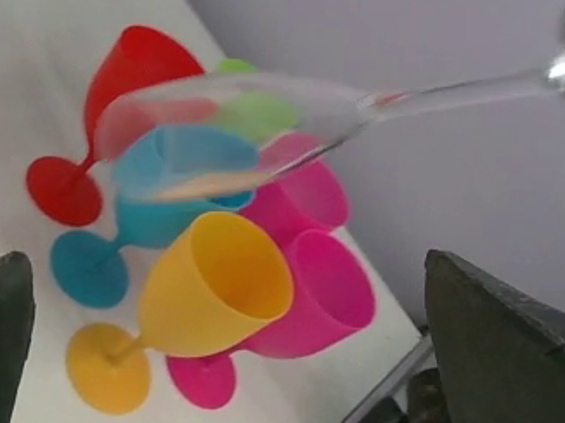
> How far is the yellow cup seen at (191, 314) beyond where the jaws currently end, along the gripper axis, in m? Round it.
The along-axis distance from the fingertips to the yellow cup seen at (191, 314) works out to 0.12 m.
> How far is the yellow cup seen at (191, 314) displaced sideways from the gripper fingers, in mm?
The lateral shift required before the jaws line up with the yellow cup seen at (191, 314) is 25 mm left.
